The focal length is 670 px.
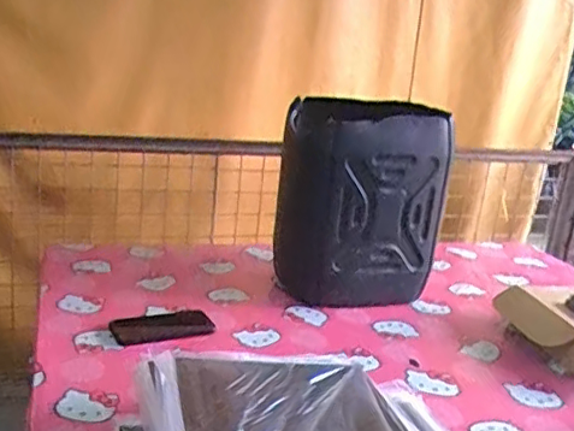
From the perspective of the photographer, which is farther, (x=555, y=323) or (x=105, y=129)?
(x=105, y=129)

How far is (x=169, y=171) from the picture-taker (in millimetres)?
1525

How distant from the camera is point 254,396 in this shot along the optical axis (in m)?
0.804

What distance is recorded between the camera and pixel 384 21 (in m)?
1.869

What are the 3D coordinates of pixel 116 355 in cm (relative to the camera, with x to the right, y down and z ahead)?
(-26.0, 21.4, 101.7)

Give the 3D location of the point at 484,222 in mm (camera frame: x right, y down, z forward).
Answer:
(548, 18, 1900)

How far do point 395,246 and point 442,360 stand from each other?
0.238m

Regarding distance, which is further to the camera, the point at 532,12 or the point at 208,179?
the point at 532,12

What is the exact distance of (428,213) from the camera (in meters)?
1.284

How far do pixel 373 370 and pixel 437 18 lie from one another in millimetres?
1200

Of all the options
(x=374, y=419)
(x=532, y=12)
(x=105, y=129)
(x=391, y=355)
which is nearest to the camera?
(x=374, y=419)

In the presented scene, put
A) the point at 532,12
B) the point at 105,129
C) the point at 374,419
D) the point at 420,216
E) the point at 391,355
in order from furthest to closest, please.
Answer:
the point at 532,12
the point at 105,129
the point at 420,216
the point at 391,355
the point at 374,419

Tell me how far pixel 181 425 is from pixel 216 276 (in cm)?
74.2

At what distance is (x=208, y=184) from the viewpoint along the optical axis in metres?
1.547

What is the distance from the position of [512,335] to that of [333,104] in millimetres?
544

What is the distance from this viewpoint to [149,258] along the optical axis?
147.8 centimetres

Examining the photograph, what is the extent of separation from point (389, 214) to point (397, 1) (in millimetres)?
869

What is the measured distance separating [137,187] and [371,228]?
56.9cm

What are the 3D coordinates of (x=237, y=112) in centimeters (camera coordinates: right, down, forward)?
(-13.4, -27.9, 182.5)

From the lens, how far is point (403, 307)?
51.33 inches

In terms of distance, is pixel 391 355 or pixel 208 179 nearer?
pixel 391 355

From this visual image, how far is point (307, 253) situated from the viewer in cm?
129.8

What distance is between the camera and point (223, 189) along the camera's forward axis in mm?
1554
